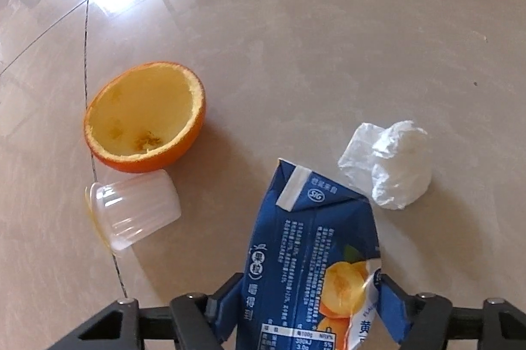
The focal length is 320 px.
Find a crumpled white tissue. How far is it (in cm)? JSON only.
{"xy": [390, 165], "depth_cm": 16.0}
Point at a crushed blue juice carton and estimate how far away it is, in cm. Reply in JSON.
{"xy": [311, 255], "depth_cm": 13.2}
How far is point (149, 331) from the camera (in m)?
0.089
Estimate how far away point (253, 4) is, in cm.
21.1
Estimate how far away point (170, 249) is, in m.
0.174
